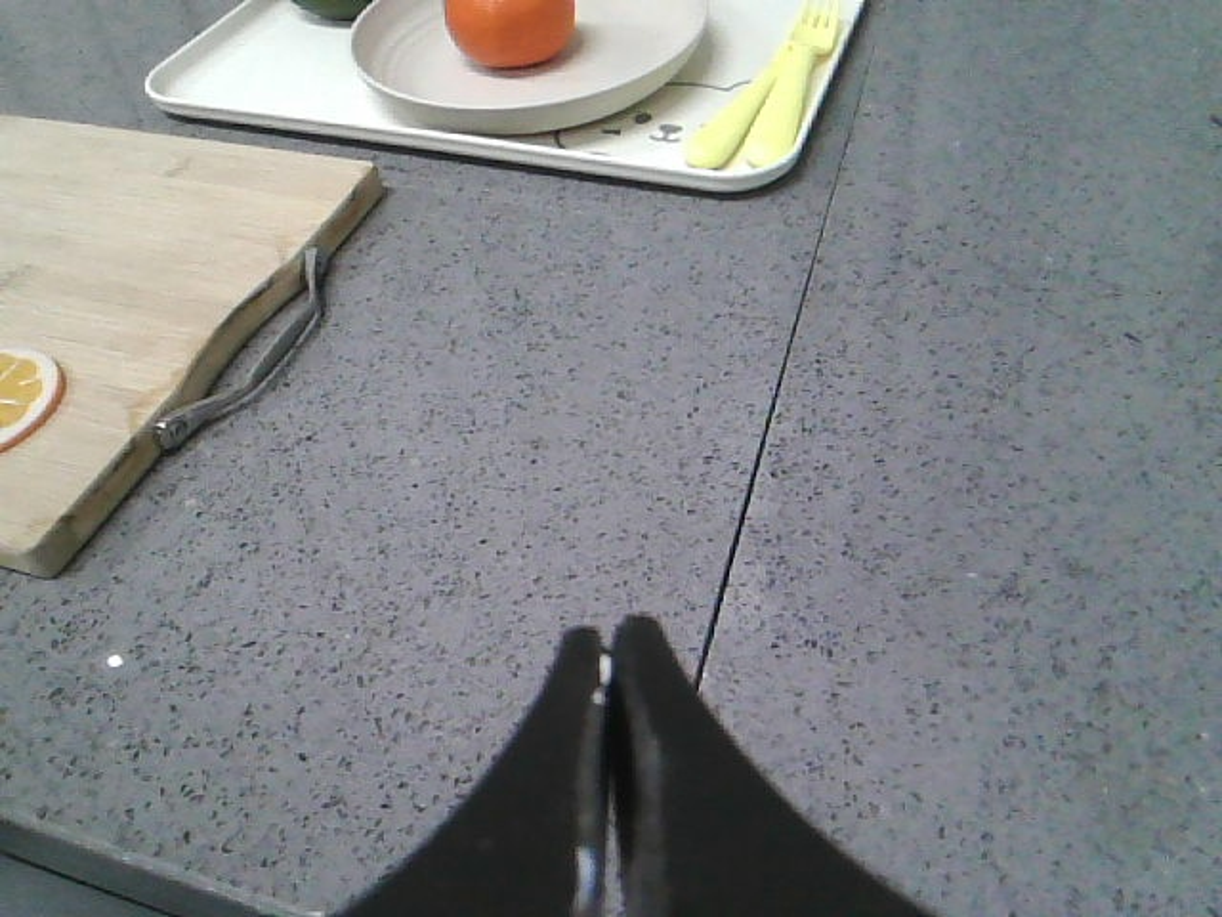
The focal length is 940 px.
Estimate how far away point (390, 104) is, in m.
0.49
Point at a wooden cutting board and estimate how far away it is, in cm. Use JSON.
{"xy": [149, 247], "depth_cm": 42.5}
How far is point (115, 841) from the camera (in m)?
0.26
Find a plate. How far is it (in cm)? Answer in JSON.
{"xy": [631, 46], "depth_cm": 55.5}
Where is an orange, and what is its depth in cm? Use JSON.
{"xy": [499, 33], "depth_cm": 50.4}
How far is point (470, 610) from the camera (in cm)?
30.2
